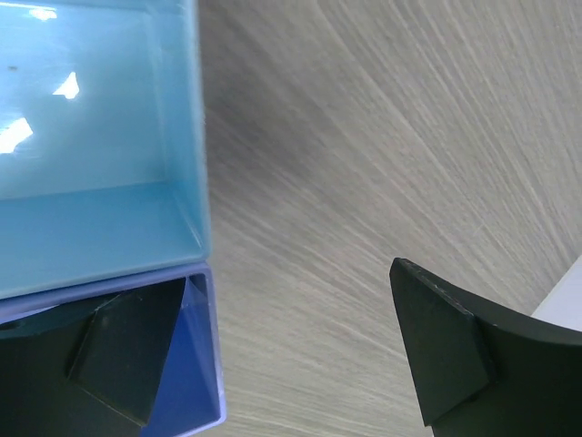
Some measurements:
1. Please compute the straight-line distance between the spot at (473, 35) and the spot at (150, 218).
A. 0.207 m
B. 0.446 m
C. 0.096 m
A.
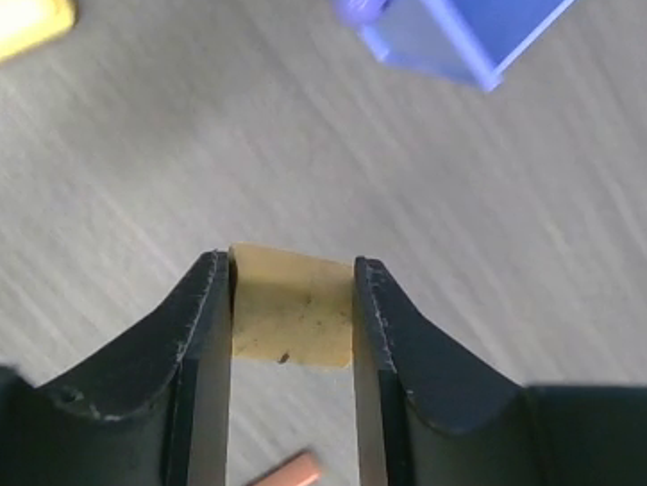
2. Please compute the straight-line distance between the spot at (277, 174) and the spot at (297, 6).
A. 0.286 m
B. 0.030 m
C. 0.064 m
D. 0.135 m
C.
